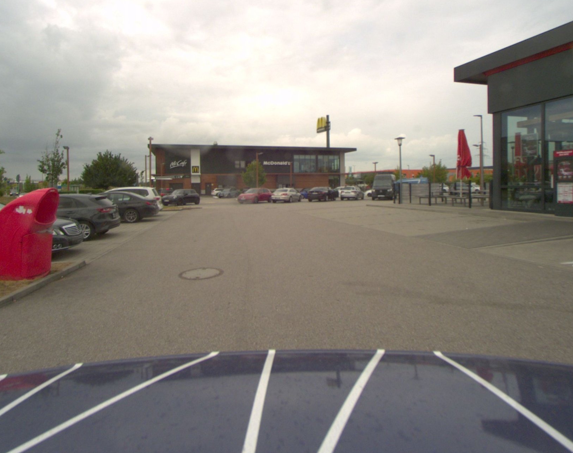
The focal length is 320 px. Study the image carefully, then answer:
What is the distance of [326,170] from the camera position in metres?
67.3

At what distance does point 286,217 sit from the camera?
15.7 m

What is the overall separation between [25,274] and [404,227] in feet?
34.0

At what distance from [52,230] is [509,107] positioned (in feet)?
51.0

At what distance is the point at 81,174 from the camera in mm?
38709

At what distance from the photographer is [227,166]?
198 feet

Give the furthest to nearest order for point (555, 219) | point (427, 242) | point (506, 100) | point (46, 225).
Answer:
1. point (506, 100)
2. point (555, 219)
3. point (427, 242)
4. point (46, 225)

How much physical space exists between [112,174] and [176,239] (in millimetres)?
35054

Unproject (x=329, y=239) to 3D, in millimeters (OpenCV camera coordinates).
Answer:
(1204, 349, 9399)

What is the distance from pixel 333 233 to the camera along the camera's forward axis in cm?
1039

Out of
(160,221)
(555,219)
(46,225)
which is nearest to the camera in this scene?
(46,225)

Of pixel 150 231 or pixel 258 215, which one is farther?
pixel 258 215

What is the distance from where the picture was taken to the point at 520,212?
12918 millimetres

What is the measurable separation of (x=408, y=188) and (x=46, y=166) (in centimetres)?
2642

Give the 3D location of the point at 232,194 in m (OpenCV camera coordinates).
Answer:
(-8.69, -5.24, 50.46)

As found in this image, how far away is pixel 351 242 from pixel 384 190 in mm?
23716

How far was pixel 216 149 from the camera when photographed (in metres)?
59.2

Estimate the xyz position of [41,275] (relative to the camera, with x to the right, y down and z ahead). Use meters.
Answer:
(-4.15, 0.80, 5.38)

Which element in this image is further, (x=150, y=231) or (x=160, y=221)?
(x=160, y=221)

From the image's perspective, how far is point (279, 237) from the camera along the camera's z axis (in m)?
10.0

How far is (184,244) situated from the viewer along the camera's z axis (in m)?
9.30

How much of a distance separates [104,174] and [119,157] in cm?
332

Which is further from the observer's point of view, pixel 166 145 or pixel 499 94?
pixel 166 145
